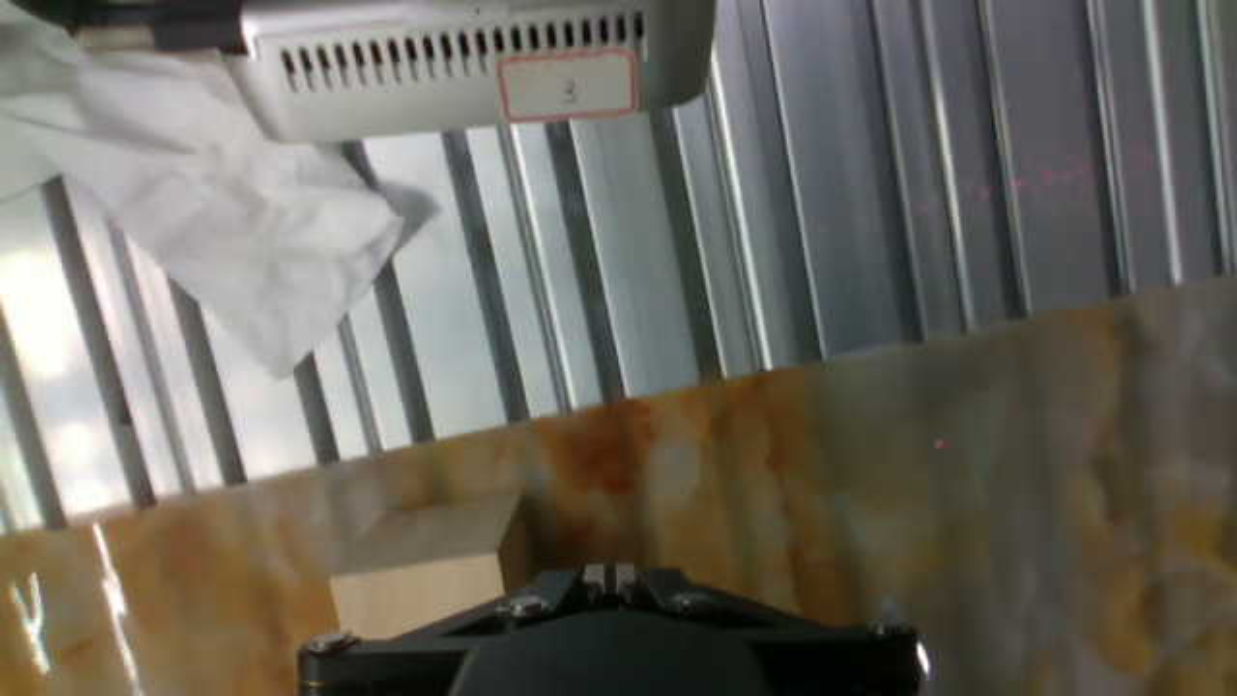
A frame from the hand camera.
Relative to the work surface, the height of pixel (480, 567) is 0.062 m.
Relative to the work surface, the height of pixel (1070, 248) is 0.000 m.
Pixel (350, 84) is 0.188 m above the work surface.
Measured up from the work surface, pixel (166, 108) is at 0.017 m.
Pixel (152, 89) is 0.018 m above the work surface.
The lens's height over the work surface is 0.343 m.
